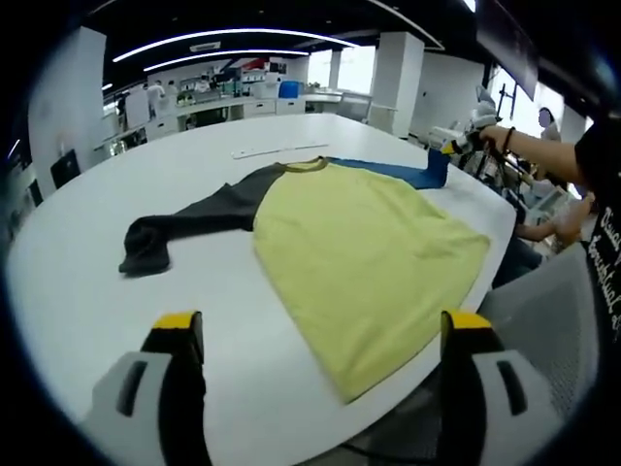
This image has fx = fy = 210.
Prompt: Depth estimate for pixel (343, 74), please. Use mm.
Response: 4896 millimetres.

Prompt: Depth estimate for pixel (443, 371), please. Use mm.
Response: 63 millimetres.

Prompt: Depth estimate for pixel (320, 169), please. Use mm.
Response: 453 millimetres.

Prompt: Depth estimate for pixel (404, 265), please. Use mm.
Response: 253 millimetres.

